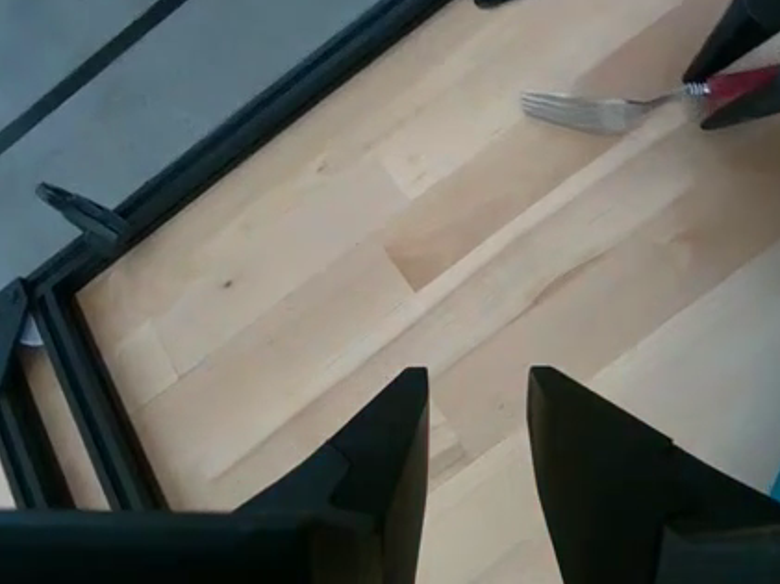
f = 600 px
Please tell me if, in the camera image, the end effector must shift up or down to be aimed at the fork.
up

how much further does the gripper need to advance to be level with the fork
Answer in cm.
around 26.1 centimeters

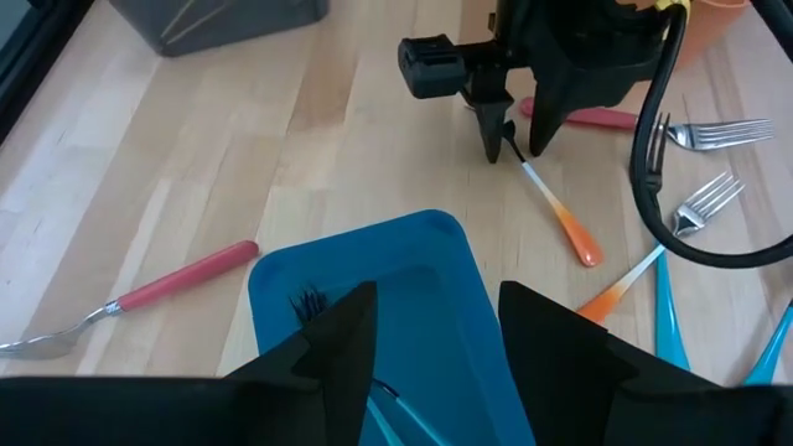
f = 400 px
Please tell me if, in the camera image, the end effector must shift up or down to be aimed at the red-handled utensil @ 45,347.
down

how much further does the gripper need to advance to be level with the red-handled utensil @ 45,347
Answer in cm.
around 13.0 centimeters

